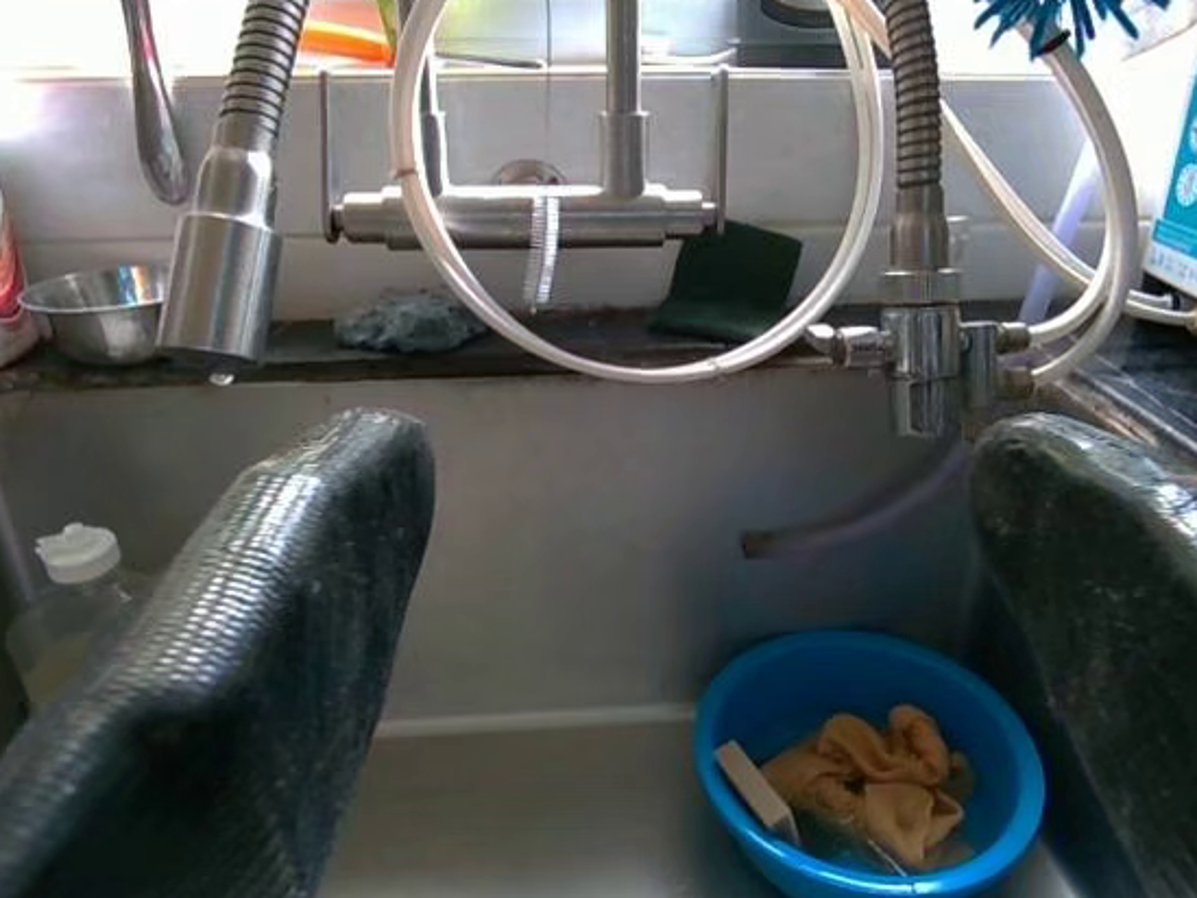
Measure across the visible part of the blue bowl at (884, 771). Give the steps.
True span ≈ 16.1 cm
Endpoints: (700, 771), (1041, 771)
Span in pixels = 1041 - 700 = 341 px
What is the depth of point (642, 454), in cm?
45.1
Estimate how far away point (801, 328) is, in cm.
42.1
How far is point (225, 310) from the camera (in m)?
0.200
